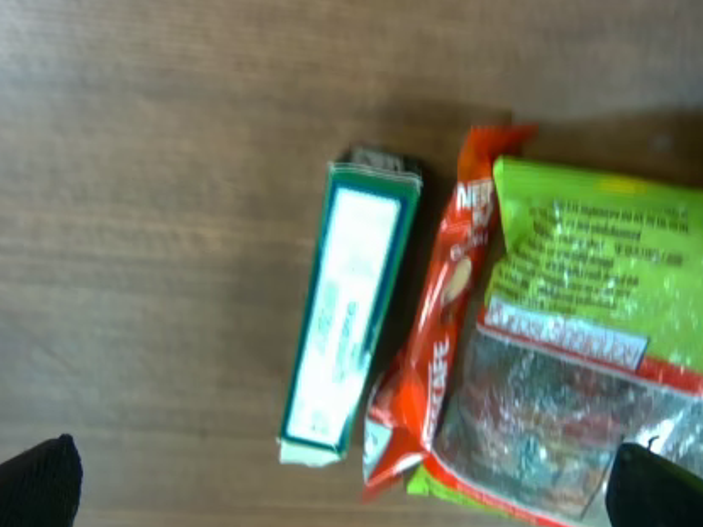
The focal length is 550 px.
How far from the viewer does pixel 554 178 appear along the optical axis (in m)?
0.153

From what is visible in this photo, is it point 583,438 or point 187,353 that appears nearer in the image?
point 583,438

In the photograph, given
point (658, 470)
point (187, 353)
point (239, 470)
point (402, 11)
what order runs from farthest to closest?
point (239, 470)
point (187, 353)
point (402, 11)
point (658, 470)

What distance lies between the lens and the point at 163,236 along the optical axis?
187 millimetres

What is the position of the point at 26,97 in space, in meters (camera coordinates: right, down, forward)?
(-0.099, -0.051, 0.165)

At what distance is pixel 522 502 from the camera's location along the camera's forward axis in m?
0.203

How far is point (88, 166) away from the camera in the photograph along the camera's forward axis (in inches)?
6.90

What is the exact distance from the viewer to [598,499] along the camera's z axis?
19.3 centimetres

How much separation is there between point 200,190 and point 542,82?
115 mm

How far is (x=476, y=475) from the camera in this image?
0.206m

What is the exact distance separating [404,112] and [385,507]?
17.3 centimetres

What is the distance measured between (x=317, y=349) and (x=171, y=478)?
107mm

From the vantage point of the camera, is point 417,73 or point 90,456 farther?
point 90,456

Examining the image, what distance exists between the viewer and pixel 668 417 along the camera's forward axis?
6.93 inches

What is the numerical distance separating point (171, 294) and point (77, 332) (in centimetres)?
4.0

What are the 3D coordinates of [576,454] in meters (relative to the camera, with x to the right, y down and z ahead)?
(0.078, 0.066, 0.189)

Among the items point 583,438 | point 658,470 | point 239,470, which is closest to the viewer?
point 658,470

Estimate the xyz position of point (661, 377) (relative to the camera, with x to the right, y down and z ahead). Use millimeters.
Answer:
(97, 35, 171)

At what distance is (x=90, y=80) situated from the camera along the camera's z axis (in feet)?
0.539

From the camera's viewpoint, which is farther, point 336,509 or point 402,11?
point 336,509

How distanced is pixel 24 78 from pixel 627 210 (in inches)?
7.08

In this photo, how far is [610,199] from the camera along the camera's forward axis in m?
0.152

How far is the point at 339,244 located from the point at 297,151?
3.7 centimetres
